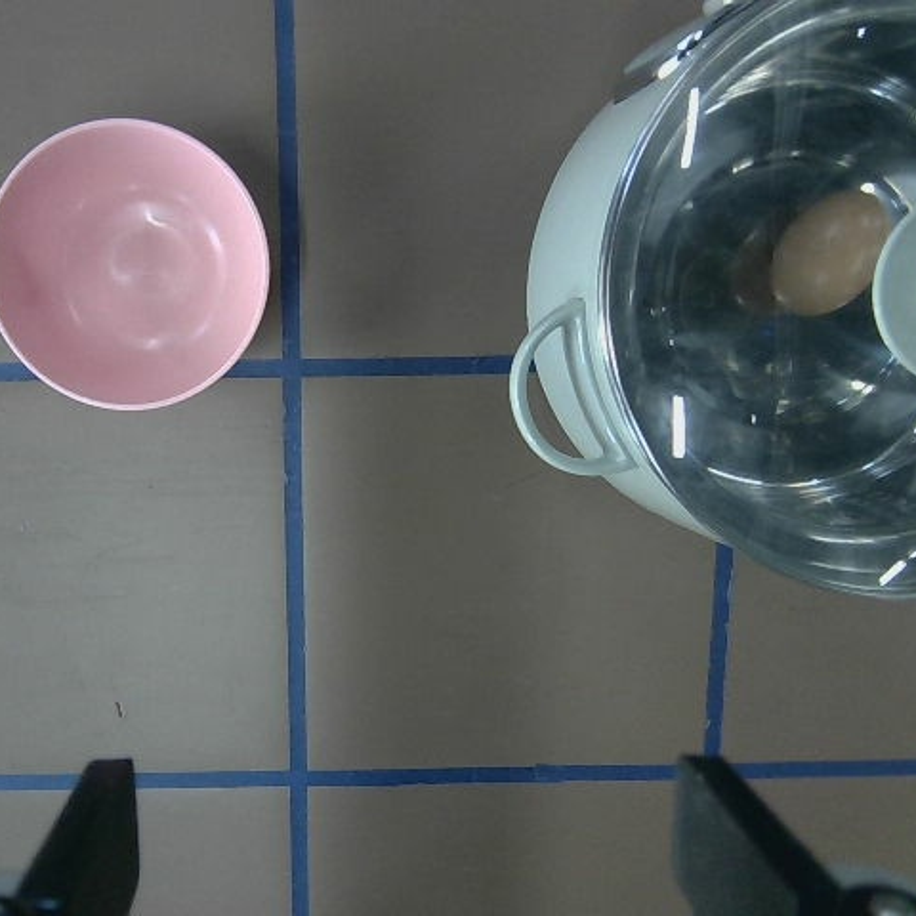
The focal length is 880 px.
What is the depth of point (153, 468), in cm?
48.6
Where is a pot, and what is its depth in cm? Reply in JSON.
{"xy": [731, 342], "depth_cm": 42.9}
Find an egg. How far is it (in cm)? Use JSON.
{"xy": [825, 258], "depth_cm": 39.6}
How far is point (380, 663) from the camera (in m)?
0.504
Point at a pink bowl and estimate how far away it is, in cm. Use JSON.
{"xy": [124, 239], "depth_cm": 45.7}
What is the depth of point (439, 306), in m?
0.472
